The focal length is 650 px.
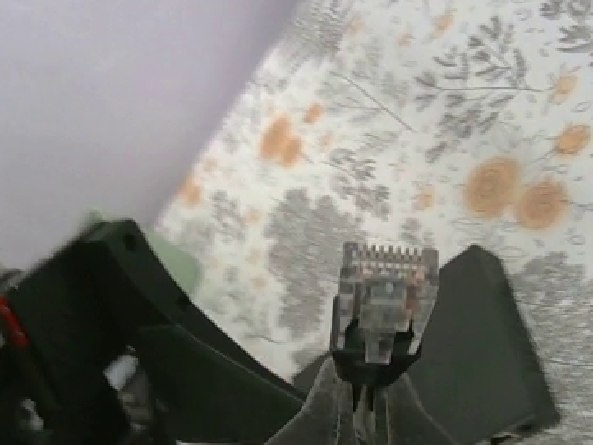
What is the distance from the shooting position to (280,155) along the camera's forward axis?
1.955 feet

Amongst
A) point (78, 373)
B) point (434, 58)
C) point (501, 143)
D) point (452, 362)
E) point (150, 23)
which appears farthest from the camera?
point (150, 23)

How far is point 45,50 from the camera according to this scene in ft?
2.267

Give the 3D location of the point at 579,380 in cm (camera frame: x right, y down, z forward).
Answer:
(13.2, 7.3, 28.4)

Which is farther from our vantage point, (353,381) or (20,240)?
(20,240)

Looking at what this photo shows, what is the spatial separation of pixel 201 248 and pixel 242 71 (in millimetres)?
220

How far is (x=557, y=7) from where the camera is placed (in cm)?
38.7

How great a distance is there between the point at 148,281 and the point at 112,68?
515 millimetres

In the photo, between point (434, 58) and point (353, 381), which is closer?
point (353, 381)

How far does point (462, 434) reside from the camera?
0.969 feet

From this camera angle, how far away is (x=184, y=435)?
0.271 m

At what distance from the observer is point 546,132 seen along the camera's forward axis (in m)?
0.357

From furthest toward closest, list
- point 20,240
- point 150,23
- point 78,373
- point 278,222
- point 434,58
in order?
point 20,240, point 150,23, point 278,222, point 434,58, point 78,373

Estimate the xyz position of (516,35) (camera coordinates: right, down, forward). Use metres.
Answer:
(0.139, -0.118, 0.407)

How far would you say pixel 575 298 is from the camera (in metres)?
0.302

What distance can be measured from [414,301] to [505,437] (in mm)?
228

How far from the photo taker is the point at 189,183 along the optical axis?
0.736 metres

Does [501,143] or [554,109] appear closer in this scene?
[554,109]

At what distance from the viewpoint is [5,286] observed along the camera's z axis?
0.737ft

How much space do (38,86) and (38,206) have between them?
0.466 feet

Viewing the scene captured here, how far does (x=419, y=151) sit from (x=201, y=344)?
24.4 cm

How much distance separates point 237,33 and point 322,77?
18.6cm

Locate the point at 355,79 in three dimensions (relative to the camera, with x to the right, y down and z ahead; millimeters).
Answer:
(49, -116, 540)
